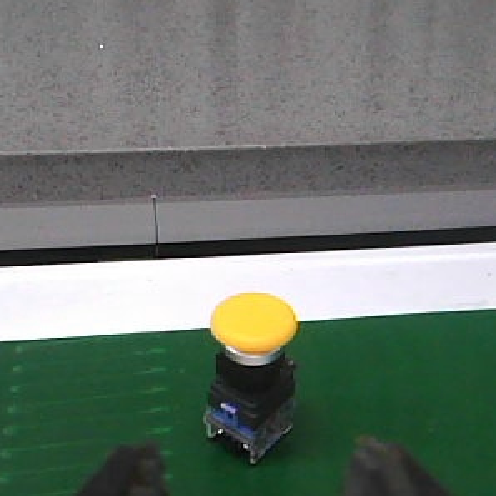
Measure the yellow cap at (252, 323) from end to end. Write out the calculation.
True size: about 3.7 cm
Edge pixels: (212, 323), (297, 323)
Size in the image = 297 - 212 = 85 px
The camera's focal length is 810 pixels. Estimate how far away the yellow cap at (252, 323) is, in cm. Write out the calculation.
Depth = focal length * true size / size in the image = 810 * 3.7 / 85 = 35.3 cm
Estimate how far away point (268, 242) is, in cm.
64.2
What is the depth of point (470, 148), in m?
0.59
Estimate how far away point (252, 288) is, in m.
0.60
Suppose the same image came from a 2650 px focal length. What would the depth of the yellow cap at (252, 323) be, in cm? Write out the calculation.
Depth = focal length * true size / size in the image = 2650 * 3.7 / 85 = 115.4 cm
